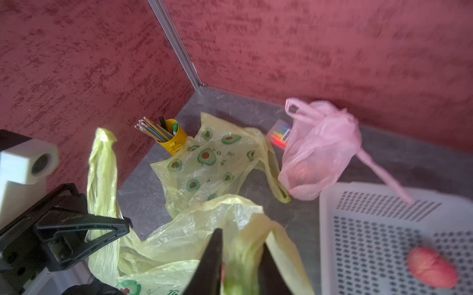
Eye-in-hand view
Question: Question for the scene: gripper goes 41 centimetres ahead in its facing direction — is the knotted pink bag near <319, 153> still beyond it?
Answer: No

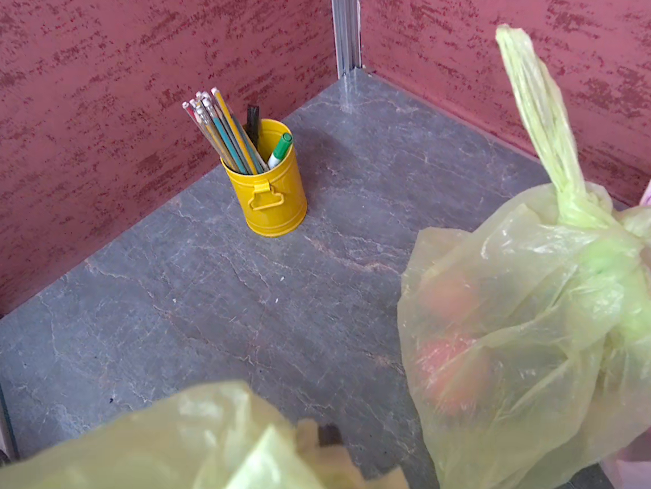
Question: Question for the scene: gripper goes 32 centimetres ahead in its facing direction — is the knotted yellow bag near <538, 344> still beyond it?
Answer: No

